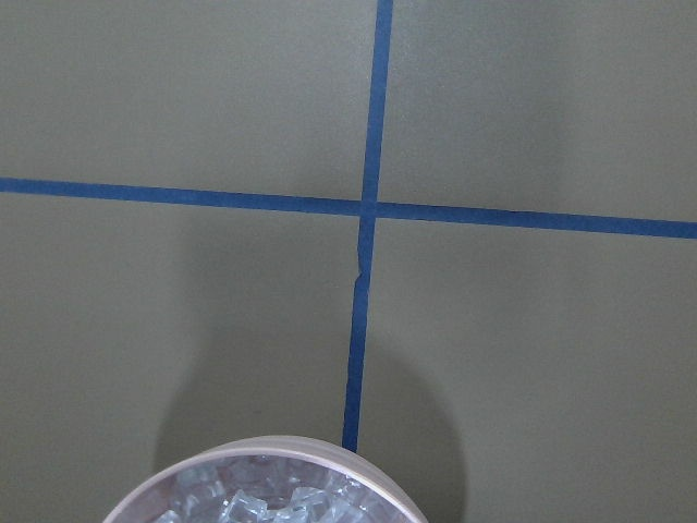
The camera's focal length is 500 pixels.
Operator: Please report the distance between the lens and the pink bowl near (x=261, y=445).
A: 16.8 cm
B: 11.5 cm
C: 36.2 cm
D: 24.7 cm
Robot: D
Operator: How far off is the pink bowl near (x=261, y=445) from the spot at (x=174, y=409)?
A: 17.0 cm
B: 12.1 cm
C: 8.6 cm
D: 23.9 cm
Robot: B
Operator: Distance between the spot at (x=606, y=491) and the spot at (x=31, y=394) please
A: 11.8 cm
B: 21.5 cm
C: 70.5 cm
D: 38.9 cm
Robot: D
Operator: how far the spot at (x=459, y=472) from the spot at (x=388, y=234)
A: 30.1 cm
B: 16.0 cm
Robot: B
Operator: For this image, is the spot at (x=388, y=234) less than 74 cm away from the camera?
A: No
B: Yes
Robot: B
Operator: Less than 20 cm between the lens and the spot at (x=459, y=472)?
A: No
B: Yes
Robot: A
Operator: What's the depth of the spot at (x=50, y=241) in this frame?
A: 34.8 cm
B: 143.6 cm
C: 70.7 cm
Robot: A
